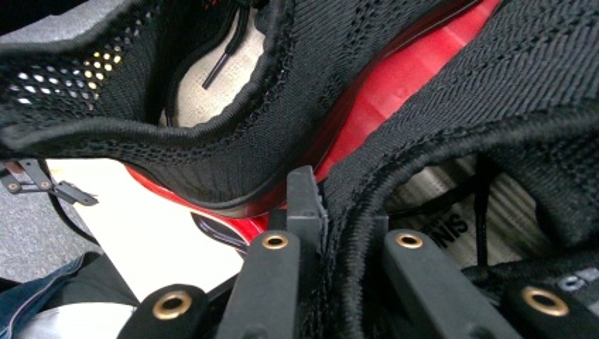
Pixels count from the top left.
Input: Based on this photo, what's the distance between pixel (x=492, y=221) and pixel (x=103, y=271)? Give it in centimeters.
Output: 60.4 centimeters or so.
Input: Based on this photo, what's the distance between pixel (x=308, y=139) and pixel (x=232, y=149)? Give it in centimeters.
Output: 4.1 centimeters or so.
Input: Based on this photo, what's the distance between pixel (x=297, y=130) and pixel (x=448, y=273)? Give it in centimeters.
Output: 7.4 centimeters or so.
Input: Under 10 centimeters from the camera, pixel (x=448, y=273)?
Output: Yes
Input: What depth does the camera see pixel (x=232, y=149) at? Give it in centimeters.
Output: I'd say 10.1 centimeters.
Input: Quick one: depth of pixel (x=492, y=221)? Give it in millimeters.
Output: Somewhere near 160 millimeters.
